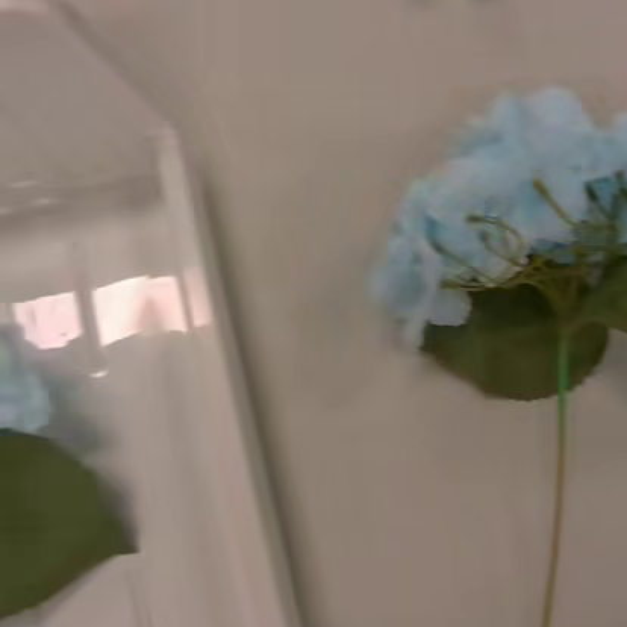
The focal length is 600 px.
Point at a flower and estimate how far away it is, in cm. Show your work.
Pixel: (511, 184)
Edge pixels: (488, 112), (551, 258)
Size in the image = sqrt((551 - 488)^2 + (258 - 112)^2) = 159 px
Physical size ≈ 7.6 cm
Distance from the camera = focal length * physical size / size in the image = 600 * 7.6 / 159 = 28.7 cm
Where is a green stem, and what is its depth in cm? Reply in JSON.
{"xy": [545, 621], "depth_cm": 30.7}
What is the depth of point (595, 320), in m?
0.29
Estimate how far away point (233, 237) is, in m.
0.34
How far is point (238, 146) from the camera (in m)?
0.35
